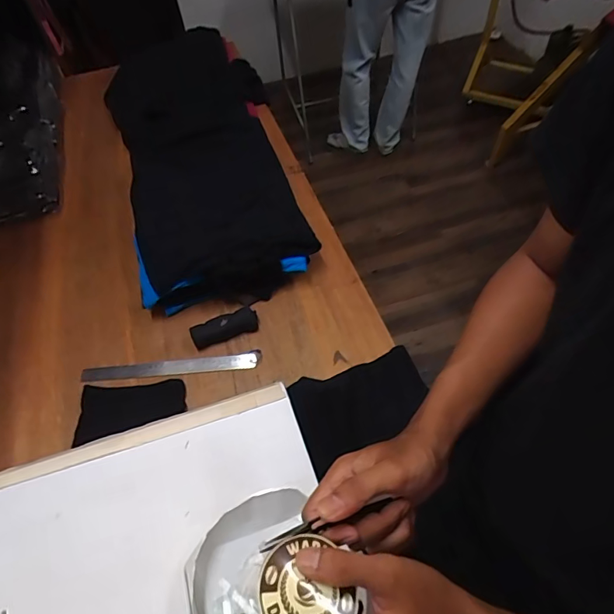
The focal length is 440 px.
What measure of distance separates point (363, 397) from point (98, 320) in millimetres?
554

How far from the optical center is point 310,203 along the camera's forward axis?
3.545 feet

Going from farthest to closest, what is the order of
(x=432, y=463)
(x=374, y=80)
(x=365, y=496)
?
(x=374, y=80) > (x=432, y=463) > (x=365, y=496)

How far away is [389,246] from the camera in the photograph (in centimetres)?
204.4

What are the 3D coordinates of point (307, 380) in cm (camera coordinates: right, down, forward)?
(0.1, 12.6, 75.4)

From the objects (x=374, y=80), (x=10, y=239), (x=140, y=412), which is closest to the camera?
(x=140, y=412)

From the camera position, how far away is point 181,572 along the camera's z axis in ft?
1.602

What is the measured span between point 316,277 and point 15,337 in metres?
0.616

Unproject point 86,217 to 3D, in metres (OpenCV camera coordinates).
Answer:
(-0.550, -0.222, 1.093)

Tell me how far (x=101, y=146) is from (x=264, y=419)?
3.234ft

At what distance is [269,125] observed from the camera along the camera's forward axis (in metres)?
1.192

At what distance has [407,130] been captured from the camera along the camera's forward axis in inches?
96.78

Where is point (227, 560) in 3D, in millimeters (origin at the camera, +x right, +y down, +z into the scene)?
(-88, 280, 485)

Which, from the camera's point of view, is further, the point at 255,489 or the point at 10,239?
the point at 10,239

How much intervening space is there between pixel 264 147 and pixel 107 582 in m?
1.033

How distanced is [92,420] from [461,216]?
189.2cm

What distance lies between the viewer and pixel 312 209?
107.3cm

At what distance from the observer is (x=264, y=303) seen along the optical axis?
2.891 ft

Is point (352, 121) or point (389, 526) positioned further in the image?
point (352, 121)

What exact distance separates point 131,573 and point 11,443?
1.320ft

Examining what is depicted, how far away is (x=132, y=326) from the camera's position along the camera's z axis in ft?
2.908

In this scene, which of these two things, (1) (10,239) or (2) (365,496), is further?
(1) (10,239)

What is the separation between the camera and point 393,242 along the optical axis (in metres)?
2.057
